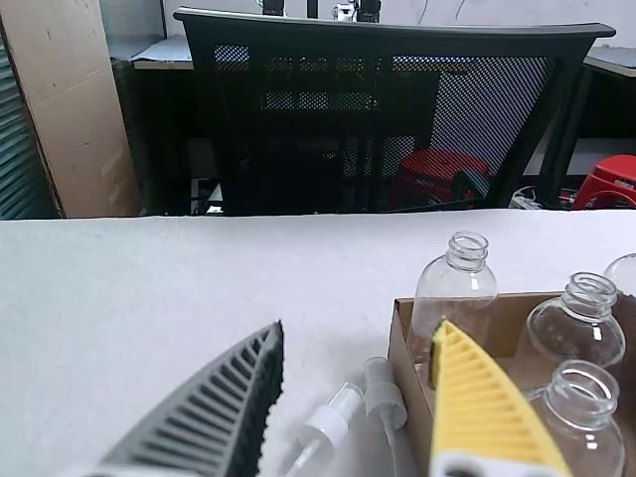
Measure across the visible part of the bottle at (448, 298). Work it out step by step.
Real span: about 3.9 cm
Edges: (417, 292), (489, 307)
Span in pixels = sqrt((489 - 417)^2 + (307 - 292)^2) = 74 px
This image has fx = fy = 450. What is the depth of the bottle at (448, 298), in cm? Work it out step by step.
Distance = focal length * real span / span in pixels = 450 * 3.9 / 74 = 23.7 cm
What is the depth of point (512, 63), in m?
0.555
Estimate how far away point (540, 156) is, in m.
2.335
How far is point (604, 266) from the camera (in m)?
0.427
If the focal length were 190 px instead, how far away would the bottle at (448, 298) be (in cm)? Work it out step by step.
Distance = focal length * real span / span in pixels = 190 * 3.9 / 74 = 10.0 cm
